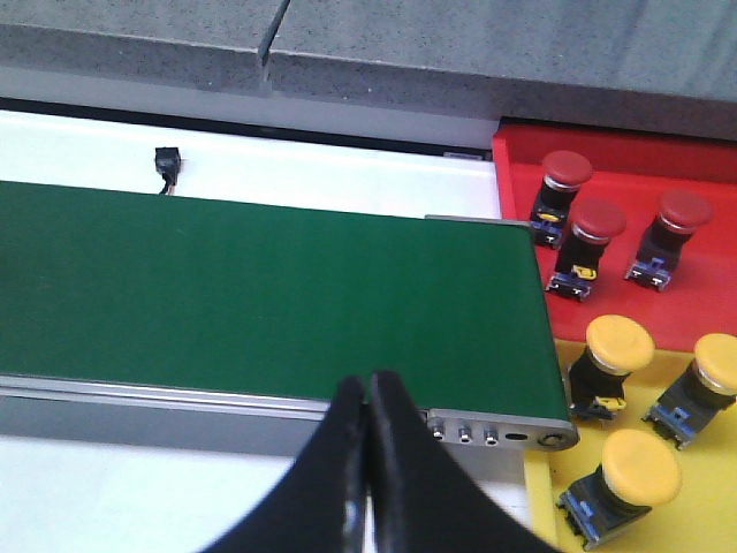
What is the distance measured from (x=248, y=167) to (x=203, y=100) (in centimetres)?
8.4

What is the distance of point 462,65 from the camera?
19.62 inches

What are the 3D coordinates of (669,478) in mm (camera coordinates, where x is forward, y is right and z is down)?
(272, 144, 102)

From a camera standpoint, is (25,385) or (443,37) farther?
(443,37)

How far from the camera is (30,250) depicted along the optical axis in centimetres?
35.6

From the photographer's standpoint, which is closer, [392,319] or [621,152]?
[392,319]

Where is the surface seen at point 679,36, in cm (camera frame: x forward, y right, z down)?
(56.6, 31.1, -22.4)

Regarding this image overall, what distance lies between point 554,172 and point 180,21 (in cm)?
35.4

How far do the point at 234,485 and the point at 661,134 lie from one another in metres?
0.469

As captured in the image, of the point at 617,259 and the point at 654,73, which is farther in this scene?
the point at 654,73

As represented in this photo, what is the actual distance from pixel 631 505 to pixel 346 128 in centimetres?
40.7

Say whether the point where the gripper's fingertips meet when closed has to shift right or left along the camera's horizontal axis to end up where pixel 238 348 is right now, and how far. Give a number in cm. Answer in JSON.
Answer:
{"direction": "left", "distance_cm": 7.4}

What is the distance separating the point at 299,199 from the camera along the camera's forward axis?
1.665 ft

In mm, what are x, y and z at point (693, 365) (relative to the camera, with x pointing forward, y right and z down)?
(333, 191, 60)

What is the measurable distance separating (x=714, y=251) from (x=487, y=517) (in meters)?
0.510

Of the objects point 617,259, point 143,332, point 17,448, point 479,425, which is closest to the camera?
point 479,425

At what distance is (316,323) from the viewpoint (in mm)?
334

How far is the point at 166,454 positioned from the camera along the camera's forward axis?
345 millimetres

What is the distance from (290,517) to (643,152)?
0.561 meters

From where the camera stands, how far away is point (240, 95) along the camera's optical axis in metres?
0.538

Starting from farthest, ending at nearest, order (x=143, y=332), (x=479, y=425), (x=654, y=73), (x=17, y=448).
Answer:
(x=654, y=73), (x=17, y=448), (x=143, y=332), (x=479, y=425)

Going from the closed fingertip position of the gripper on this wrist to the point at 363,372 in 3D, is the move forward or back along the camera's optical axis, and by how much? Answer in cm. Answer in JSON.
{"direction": "forward", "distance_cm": 19.7}

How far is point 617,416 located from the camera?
378 mm

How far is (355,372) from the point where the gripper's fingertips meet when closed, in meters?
0.199

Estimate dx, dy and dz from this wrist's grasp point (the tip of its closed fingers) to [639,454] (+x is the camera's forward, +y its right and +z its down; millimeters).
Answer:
(163, 131, 61)

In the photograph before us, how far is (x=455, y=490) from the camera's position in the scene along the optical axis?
2.85 inches

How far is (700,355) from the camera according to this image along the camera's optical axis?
326 mm
